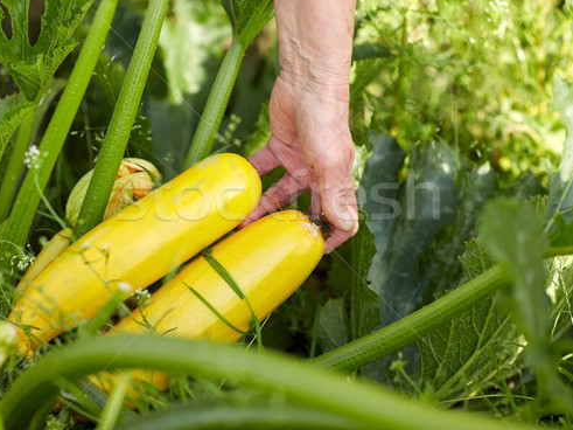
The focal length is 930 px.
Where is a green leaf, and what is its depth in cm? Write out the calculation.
Pixel: (526, 288)
Edge pixels: (503, 199), (557, 409)
Apparent span = sqrt((557 - 503)**2 + (409 - 199)**2) = 217 px
True span ~ 13.3 cm
Depth = focal length * true span / apparent span = 930 * 13.3 / 217 = 57.0 cm
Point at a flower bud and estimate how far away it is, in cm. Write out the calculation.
Pixel: (120, 189)
Edge pixels: (67, 209), (158, 170)
Apparent span = sqrt((158 - 67)**2 + (209 - 170)**2) = 99 px
True span ~ 8.9 cm
Depth = focal length * true span / apparent span = 930 * 8.9 / 99 = 83.6 cm
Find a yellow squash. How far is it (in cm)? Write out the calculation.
Pixel: (135, 245)
Edge pixels: (19, 330), (252, 168)
Apparent span = sqrt((252 - 19)**2 + (330 - 168)**2) = 284 px
True span ~ 23.4 cm
Depth = focal length * true span / apparent span = 930 * 23.4 / 284 = 76.6 cm
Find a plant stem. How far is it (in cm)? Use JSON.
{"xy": [61, 123], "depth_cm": 75.7}
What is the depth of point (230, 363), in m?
0.535
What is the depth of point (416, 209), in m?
0.954
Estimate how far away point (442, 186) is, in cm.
96.5
